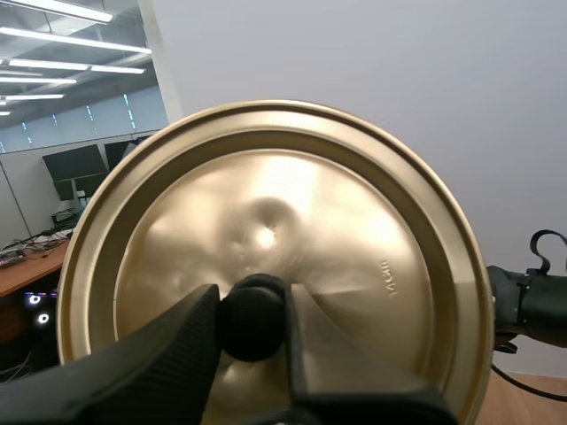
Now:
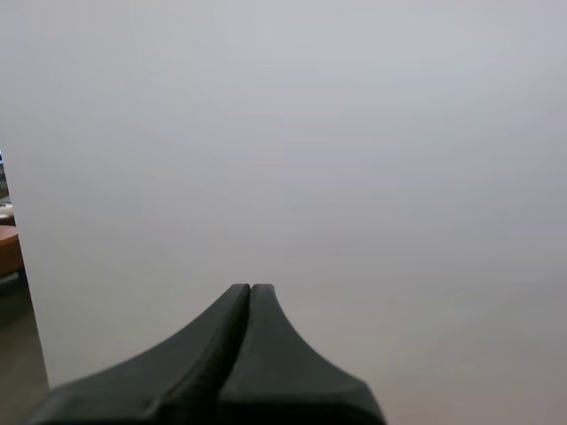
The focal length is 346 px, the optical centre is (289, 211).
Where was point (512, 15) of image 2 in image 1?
out of view
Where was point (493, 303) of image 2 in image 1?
out of view
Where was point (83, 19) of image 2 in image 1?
[246, 85]
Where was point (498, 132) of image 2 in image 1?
out of view
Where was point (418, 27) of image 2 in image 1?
[498, 33]
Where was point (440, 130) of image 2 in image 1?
[530, 111]
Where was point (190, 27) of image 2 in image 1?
[316, 74]
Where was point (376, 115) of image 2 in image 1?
[470, 109]
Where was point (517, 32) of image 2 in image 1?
out of view
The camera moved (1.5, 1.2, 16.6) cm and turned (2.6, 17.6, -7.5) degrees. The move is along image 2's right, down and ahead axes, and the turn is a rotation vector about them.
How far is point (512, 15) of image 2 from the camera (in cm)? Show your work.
Same point in image 1: out of view, so can't triangulate
Estimated depth ≈ 36.8 cm
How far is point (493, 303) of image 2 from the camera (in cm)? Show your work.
Same point in image 1: out of view, so can't triangulate
Estimated depth ≈ 45.0 cm
